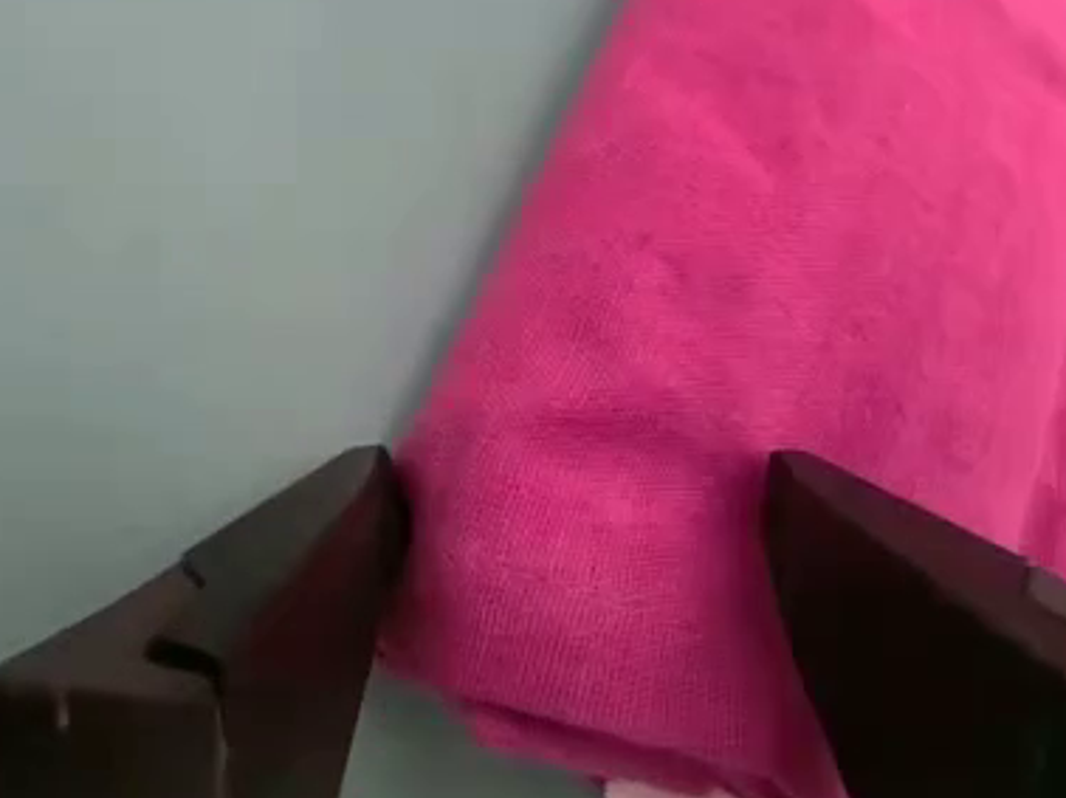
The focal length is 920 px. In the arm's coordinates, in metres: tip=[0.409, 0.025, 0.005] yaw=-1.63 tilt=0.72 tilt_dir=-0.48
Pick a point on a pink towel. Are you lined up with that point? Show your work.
Pink towel: pixel (855, 235)
Where the gripper would land, going straight down: (571, 489)
Error right in the image ≈ 0.039 m
Error up in the image ≈ 0.035 m
Image right, in the arm's axes = (cos(yaw), sin(yaw)) = (cos(-1.63), sin(-1.63)) = (-0.059, -0.998)
Image up, in the arm's axes = (-sin(yaw), cos(yaw)) = (0.998, -0.059)
Move = error right · image right + error up · image up = 0.039 · (-0.059, -0.998) + 0.035 · (0.998, -0.059) = (0.033, -0.041) m
Target = tip + move = (0.409, 0.025) + (0.033, -0.041) = (0.442, -0.016) m
Distance to move = √(0.033² + (-0.041)²) = 0.053 m
Lined up (within 0.02 m)? 0.053 ≥ 0.02, so no
